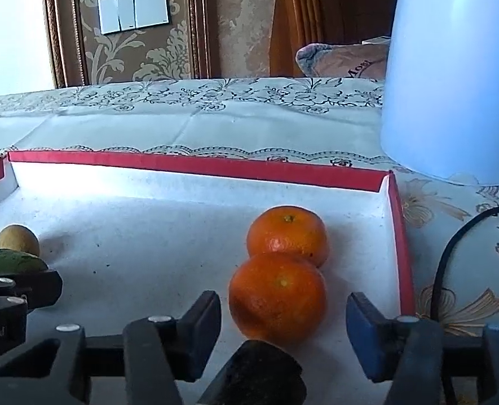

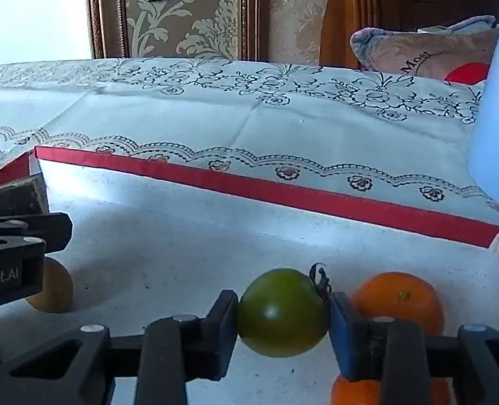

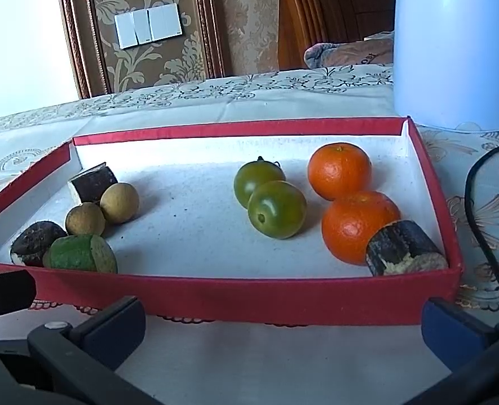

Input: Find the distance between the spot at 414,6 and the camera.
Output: 36.0 cm
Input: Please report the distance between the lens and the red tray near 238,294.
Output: 18.4 cm
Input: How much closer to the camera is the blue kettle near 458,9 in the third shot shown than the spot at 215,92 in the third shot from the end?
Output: 21.8 cm
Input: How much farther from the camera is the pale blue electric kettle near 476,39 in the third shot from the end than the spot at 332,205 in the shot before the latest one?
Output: 4.4 cm
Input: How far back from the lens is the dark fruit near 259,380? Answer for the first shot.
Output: 13.6 cm
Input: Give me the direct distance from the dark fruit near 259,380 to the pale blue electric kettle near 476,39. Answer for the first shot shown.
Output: 28.7 cm
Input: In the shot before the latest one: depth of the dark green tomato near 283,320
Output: 12.5 cm
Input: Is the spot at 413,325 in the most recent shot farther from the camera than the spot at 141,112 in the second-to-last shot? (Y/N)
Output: N
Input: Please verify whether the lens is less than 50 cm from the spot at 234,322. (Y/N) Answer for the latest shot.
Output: Y
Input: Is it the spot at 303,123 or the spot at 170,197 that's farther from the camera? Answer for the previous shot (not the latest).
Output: The spot at 303,123
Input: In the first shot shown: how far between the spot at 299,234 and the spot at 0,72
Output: 95.6 cm
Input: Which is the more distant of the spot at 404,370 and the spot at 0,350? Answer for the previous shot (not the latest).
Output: The spot at 0,350
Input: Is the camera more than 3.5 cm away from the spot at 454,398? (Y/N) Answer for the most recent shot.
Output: Y
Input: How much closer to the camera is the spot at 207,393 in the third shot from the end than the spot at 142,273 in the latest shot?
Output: 10.8 cm
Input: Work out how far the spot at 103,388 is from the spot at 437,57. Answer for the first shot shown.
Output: 31.6 cm
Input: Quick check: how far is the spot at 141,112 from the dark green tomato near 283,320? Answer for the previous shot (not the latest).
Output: 33.8 cm
